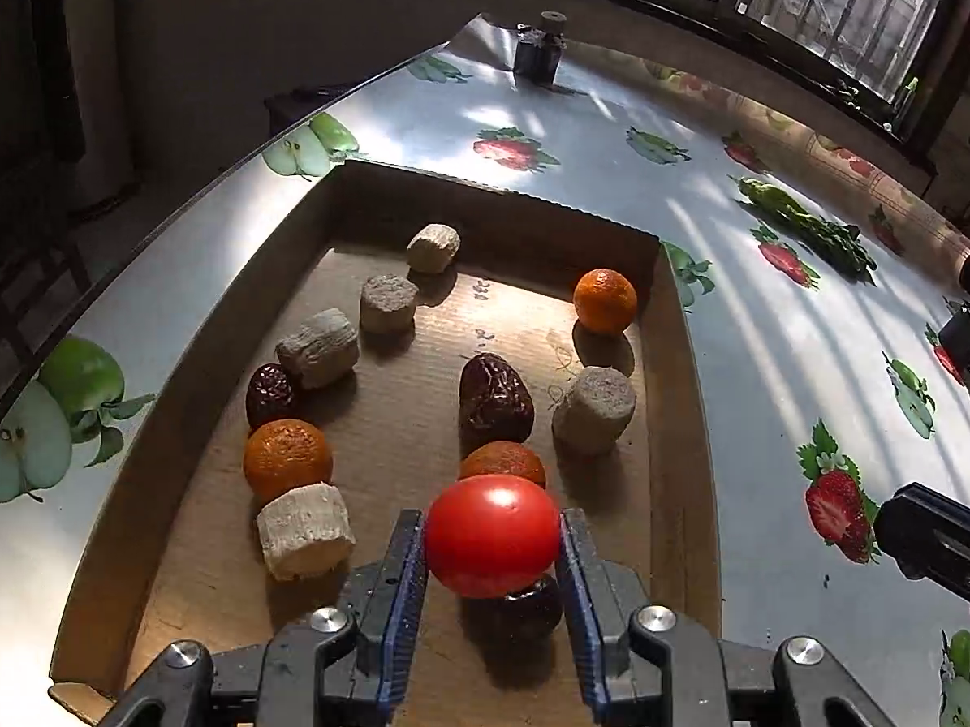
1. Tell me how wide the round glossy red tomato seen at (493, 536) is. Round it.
3 cm
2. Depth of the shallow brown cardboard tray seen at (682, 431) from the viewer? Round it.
21 cm
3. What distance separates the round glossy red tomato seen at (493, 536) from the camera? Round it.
11 cm
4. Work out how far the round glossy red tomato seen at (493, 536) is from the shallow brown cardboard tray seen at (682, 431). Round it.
13 cm
